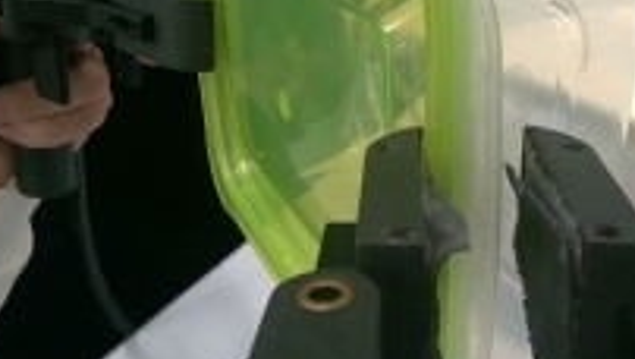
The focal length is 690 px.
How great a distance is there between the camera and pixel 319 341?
62 millimetres

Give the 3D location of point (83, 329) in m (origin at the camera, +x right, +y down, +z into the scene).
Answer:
(-0.431, 0.278, 1.371)

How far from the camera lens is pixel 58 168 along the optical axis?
0.32 metres

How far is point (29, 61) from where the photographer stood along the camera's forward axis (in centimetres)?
28.7

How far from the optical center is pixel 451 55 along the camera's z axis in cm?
8.7

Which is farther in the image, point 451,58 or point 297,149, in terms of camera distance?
point 297,149

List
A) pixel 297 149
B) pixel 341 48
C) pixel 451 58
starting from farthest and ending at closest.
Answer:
pixel 297 149 → pixel 341 48 → pixel 451 58

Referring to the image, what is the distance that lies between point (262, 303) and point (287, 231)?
370 millimetres

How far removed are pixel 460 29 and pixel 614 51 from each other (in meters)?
0.07

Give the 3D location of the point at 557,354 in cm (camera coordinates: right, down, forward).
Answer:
(2.8, 2.0, 7.7)

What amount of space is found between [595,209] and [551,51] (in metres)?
0.07

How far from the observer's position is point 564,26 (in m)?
0.14

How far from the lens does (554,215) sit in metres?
0.08

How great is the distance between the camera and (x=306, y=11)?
0.563ft

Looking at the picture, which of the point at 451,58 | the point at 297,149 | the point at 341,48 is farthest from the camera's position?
the point at 297,149

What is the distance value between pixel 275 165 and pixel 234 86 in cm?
2.7

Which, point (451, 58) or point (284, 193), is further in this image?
point (284, 193)

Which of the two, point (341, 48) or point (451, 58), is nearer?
point (451, 58)

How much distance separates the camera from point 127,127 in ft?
4.00

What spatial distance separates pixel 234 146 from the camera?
8.51 inches

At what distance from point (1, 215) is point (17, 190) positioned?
2.0cm

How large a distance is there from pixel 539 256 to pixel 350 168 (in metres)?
0.10

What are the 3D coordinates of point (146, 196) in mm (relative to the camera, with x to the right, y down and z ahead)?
(-299, 29, 1280)
